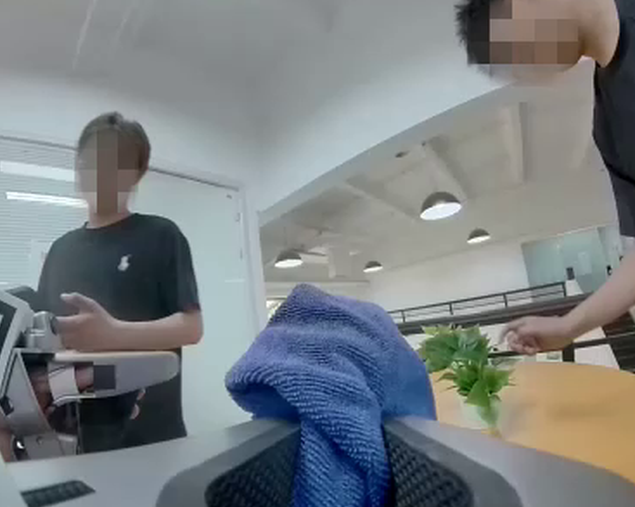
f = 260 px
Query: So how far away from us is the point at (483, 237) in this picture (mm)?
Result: 4975mm from the camera.
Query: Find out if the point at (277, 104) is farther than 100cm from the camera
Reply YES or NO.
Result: YES
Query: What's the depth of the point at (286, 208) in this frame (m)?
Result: Roughly 2.458m from the viewpoint.
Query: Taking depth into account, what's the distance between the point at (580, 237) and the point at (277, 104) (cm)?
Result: Just about 696.6cm.
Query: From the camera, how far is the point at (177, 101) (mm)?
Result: 2124mm, roughly.
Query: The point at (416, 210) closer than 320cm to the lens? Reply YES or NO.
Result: NO
